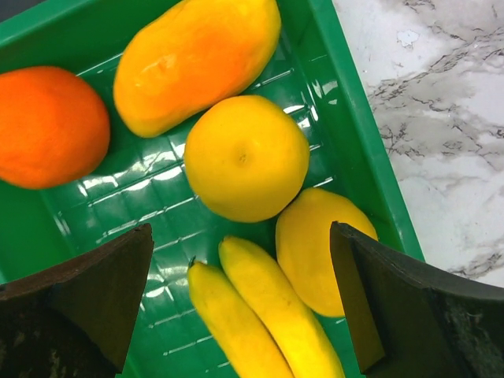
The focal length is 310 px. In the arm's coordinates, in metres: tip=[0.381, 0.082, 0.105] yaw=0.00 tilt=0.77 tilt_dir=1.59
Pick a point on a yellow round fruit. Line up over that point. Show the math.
Yellow round fruit: at (246, 157)
Spot straight below the gripper: (246, 220)
Gap right in the picture ~ 0.001 m
Gap up in the picture ~ 0.035 m
Picture right, in the arm's axes = (cos(yaw), sin(yaw)) = (cos(0.00), sin(0.00)) = (1.000, 0.000)
Picture up, in the arm's axes = (-sin(yaw), cos(yaw)) = (0.000, 1.000)
Move = gap right * picture right + gap up * picture up = 0.001 * (1.000, 0.000) + 0.035 * (0.000, 1.000) = (0.001, 0.035) m
Goal = tip + move = (0.381, 0.082) + (0.001, 0.035) = (0.382, 0.117) m
Distance to move = sqrt(0.001**2 + 0.035**2) = 0.035 m
Already lined up (within 0.02 m)? 0.035 >= 0.02, so no
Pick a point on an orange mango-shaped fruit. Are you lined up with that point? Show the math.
Orange mango-shaped fruit: at (197, 55)
Spot straight below the gripper: (246, 220)
Gap right in the picture ~ -0.025 m
Gap up in the picture ~ 0.092 m
Picture right, in the arm's axes = (cos(yaw), sin(yaw)) = (cos(0.00), sin(0.00)) = (1.000, 0.000)
Picture up, in the arm's axes = (-sin(yaw), cos(yaw)) = (0.000, 1.000)
Move = gap right * picture right + gap up * picture up = -0.025 * (1.000, 0.000) + 0.092 * (0.000, 1.000) = (-0.025, 0.092) m
Goal = tip + move = (0.381, 0.082) + (-0.025, 0.092) = (0.356, 0.174) m
Distance to move = sqrt((-0.025)**2 + 0.092**2) = 0.095 m
Lined up (within 0.02 m)? 0.095 >= 0.02, so no
